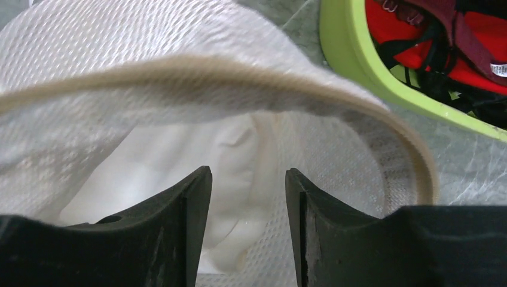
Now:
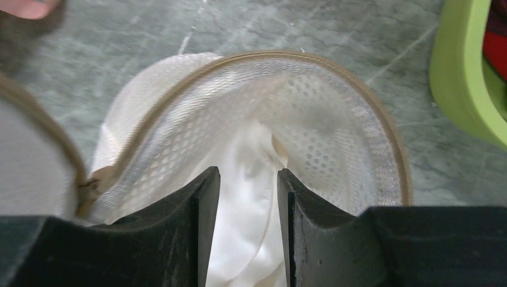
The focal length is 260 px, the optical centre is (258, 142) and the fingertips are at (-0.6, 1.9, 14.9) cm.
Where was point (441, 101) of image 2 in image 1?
[331, 60]
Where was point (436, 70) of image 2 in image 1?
[325, 31]
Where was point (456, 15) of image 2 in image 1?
out of view
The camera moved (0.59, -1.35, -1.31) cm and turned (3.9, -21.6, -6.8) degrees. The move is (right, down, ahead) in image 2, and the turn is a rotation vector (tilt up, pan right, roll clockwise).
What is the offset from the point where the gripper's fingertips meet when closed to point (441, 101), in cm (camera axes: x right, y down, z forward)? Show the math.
In image 1: (331, 60)
Lens distortion: small
Corrected for the turn = (331, 60) rotated by (-3.9, 21.6, 6.8) degrees = (464, 81)
Shift in x = 464 - 441 = 23 px
Pixels from centre = 464 - 258 = 206 px
Depth = (focal length * move right - pixels from centre * move ahead) / shift = (260 * 0.59 - 206 * (-1.31)) / 23 = (153.4 - (-269.86)) / 23 = 423.26 / 23 = 18.4 cm
Right of the camera = (x - centre x) * depth / focal length = (441 - 258) * 18.4 / 260 = 13.0 cm
Down from the camera = (y - centre y) * depth / focal length = (101 - 142) * 18.4 / 260 = -2.9 cm
Offset = (right, down, depth) - fingertips = (13.0, -2.9, 18.4) - (-0.6, 1.9, 14.9) = (13.6, -4.8, 3.5) cm
Between the fingers? no
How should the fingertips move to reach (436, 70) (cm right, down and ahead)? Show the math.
In image 1: (325, 31)
Lens distortion: small
Corrected for the turn = (325, 31) rotated by (-3.9, 21.6, 6.8) degrees = (458, 48)
Shift in x = 458 - 436 = 22 px
Pixels from centre = 458 - 258 = 200 px
Depth = (focal length * move right - pixels from centre * move ahead) / shift = (260 * 0.59 - 200 * (-1.31)) / 22 = (153.4 - (-262)) / 22 = 415.4 / 22 = 18.9 cm
Right of the camera: about 13.1 cm
Down from the camera: about -5.3 cm
Offset = (right, down, depth) - fingertips = (13.1, -5.3, 18.9) - (-0.6, 1.9, 14.9) = (13.7, -7.2, 4.0) cm
Between the fingers? no
